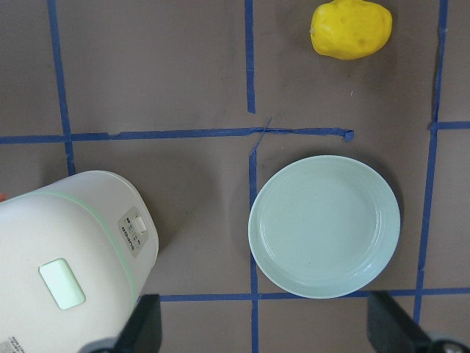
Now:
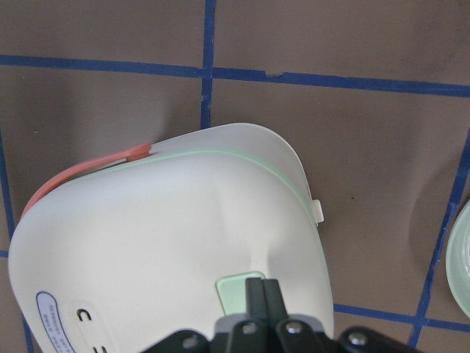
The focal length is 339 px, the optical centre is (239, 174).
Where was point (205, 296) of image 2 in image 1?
[33, 280]
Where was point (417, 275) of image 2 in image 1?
[244, 262]
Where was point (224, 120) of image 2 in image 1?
[85, 169]
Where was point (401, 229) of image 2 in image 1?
[224, 230]
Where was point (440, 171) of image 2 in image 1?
[239, 186]
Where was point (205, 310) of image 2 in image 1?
[35, 289]
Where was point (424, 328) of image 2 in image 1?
[259, 301]
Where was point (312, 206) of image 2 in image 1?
[134, 221]
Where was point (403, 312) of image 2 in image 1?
[242, 292]
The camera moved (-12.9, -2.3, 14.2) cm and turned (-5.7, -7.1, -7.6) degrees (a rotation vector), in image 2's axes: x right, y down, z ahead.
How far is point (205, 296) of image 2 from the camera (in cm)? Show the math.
Match in image 1: (33, 280)
Lens distortion: small
Corrected for the turn = (33, 280) rotated by (5.7, 7.1, 7.6) degrees = (81, 216)
Disparity in x = 81 - 205 = -124 px
Pixels from centre = 81 - 239 = -158 px
Depth = (focal length * move right - pixels from centre * move ahead) / disparity = (339 * (-12.9) - (-158) * 14.2) / (-124) = (-4373.1 - (-2243.6)) / (-124) = -2129.5 / (-124) = 17.2 cm
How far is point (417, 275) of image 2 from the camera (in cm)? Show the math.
Match in image 1: (244, 262)
Lens distortion: small
Corrected for the turn = (244, 262) rotated by (5.7, 7.1, 7.6) degrees = (276, 230)
Disparity in x = 276 - 417 = -141 px
Pixels from centre = 276 - 239 = 37 px
Depth = (focal length * move right - pixels from centre * move ahead) / disparity = (339 * (-12.9) - 37 * 14.2) / (-141) = (-4373.1 - 525.4) / (-141) = -4898.5 / (-141) = 34.7 cm
